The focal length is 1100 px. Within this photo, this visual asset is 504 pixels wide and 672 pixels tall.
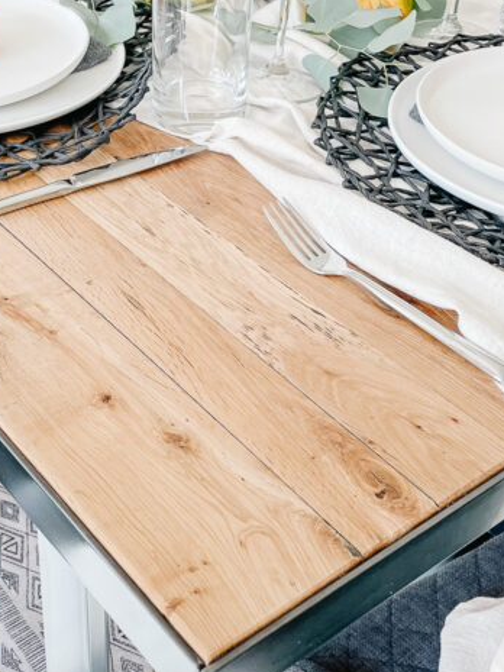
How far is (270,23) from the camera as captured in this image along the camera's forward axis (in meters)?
1.09

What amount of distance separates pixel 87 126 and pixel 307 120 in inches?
7.4

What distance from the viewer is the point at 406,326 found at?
746 millimetres

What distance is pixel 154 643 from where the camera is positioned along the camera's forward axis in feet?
1.87

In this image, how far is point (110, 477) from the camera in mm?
626

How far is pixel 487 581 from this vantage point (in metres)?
0.97

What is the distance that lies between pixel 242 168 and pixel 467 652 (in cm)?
40

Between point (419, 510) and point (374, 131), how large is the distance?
1.26ft

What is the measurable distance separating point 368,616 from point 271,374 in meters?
0.31

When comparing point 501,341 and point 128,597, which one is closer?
point 128,597

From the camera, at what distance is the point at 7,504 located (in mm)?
1595

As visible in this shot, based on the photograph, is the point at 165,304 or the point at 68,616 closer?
the point at 165,304

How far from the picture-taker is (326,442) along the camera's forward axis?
2.15ft

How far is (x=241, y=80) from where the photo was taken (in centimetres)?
93

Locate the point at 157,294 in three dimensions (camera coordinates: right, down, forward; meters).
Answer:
(-0.07, -0.03, 0.76)

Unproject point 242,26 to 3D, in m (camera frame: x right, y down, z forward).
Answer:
(-0.01, -0.25, 0.89)

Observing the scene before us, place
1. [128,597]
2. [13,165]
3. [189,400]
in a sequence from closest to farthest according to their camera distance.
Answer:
[128,597]
[189,400]
[13,165]

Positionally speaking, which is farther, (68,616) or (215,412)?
(68,616)

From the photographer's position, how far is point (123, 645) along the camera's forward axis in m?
1.42

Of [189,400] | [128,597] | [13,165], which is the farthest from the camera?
[13,165]

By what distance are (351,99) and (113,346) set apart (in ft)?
1.16

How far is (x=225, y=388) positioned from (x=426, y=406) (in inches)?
4.8

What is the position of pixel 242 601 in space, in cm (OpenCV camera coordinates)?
(-1, 13, 57)
